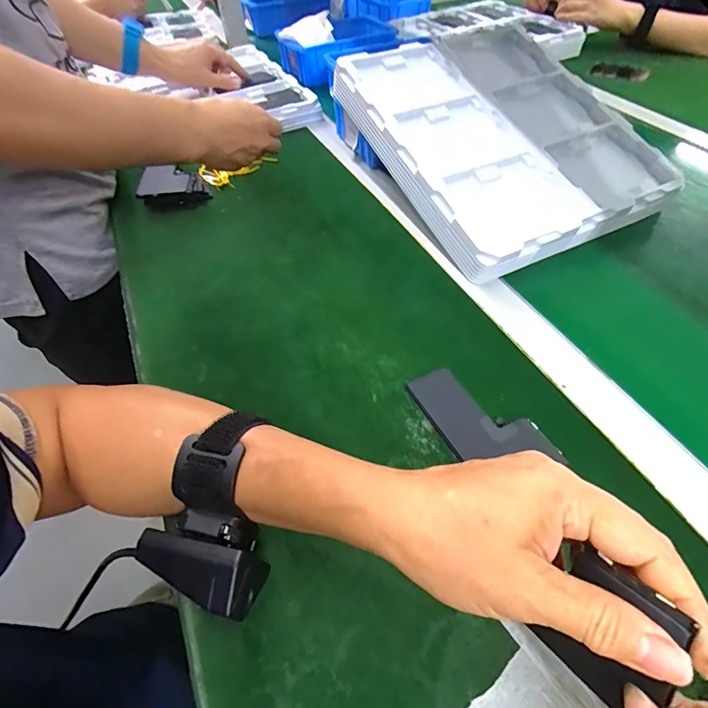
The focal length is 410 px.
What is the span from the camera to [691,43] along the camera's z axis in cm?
74.9

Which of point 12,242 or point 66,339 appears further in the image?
point 66,339

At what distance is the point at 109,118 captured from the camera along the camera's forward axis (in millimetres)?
276

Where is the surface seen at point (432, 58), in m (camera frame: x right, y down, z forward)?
(0.100, -0.379, 0.513)

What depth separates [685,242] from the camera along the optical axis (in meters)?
0.446

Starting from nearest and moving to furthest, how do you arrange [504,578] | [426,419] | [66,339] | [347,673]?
1. [504,578]
2. [347,673]
3. [426,419]
4. [66,339]

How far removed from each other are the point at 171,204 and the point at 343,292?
250mm

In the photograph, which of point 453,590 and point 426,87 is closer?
point 453,590

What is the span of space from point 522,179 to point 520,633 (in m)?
0.401

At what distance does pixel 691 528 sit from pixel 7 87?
1.594ft

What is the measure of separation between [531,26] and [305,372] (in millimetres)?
906

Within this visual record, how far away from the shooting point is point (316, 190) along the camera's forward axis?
516 mm

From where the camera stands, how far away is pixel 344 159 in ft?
1.820

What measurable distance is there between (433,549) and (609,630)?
6.7cm

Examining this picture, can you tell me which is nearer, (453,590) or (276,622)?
(453,590)

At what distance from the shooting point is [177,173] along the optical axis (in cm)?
49.1

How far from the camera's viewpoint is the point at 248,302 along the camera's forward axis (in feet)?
1.249

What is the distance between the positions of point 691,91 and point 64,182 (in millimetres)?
938

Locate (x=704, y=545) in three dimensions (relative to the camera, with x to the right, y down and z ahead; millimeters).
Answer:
(216, 117, 256)

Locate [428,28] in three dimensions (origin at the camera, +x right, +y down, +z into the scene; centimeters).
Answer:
(15.4, -67.5, 82.8)

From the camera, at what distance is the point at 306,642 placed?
22.9cm

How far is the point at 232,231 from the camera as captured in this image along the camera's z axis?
1.494ft

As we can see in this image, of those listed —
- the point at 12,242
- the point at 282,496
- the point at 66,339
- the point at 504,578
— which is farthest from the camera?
the point at 66,339
